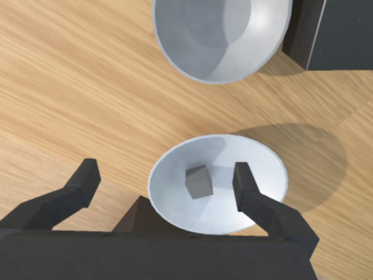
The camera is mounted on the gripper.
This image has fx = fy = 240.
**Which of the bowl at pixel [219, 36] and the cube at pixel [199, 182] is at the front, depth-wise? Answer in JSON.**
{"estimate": "bowl"}

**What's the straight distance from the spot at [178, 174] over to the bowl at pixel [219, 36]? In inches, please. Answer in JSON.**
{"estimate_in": 7.9}

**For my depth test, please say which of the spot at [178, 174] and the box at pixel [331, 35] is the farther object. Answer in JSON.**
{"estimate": "spot at [178, 174]"}

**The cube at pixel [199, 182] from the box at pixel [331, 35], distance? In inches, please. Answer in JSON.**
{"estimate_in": 8.7}

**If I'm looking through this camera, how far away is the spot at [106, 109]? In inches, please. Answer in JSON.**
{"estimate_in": 12.1}

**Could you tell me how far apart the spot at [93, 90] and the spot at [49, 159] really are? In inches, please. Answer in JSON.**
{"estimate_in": 53.6}

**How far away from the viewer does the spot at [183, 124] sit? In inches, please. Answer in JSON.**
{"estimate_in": 12.5}

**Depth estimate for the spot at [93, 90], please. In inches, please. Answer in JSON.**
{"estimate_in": 11.5}

